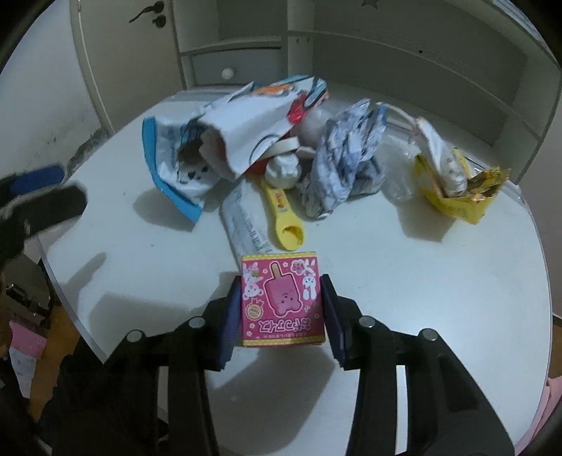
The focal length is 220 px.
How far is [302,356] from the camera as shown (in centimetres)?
11.2

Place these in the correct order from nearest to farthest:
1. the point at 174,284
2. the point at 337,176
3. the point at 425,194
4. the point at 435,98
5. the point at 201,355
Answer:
the point at 201,355, the point at 174,284, the point at 337,176, the point at 425,194, the point at 435,98

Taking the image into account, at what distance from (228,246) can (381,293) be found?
116mm

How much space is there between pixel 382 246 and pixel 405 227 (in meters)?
0.036

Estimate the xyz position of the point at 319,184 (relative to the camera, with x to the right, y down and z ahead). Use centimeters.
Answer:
(2.8, -3.5, 15.8)

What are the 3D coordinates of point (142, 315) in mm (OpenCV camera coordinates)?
(-98, 59, 120)

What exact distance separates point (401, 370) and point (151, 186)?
0.898 ft

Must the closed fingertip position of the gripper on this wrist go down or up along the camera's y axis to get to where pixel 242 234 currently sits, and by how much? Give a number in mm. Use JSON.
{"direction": "up", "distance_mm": 34}

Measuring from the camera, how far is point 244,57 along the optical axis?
1.079 feet

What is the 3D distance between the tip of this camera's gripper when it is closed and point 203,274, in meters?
0.058

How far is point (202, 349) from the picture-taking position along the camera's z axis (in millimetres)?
66

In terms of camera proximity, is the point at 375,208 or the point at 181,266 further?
the point at 375,208

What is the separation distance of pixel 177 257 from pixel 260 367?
9.9 cm

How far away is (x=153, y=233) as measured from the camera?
0.535 ft

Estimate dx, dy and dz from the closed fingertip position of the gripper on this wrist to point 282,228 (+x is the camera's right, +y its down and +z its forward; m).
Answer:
(0.000, -0.038, 0.032)

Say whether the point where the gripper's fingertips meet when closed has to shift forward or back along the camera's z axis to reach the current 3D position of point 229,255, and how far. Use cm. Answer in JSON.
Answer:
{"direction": "forward", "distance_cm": 2.3}

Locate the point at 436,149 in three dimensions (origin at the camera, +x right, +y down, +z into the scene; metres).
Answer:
(0.150, -0.079, 0.158)

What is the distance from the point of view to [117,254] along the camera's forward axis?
0.148 metres

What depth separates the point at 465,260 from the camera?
5.85 inches

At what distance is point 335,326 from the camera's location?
0.257ft

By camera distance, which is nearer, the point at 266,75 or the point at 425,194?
the point at 425,194

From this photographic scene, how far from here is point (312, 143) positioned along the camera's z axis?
175 millimetres

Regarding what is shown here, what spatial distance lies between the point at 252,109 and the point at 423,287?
0.187m

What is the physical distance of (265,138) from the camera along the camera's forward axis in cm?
15.8

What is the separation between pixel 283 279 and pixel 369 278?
69 mm

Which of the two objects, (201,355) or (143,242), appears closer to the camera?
(201,355)

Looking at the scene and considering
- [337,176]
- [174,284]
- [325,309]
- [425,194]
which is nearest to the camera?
[325,309]
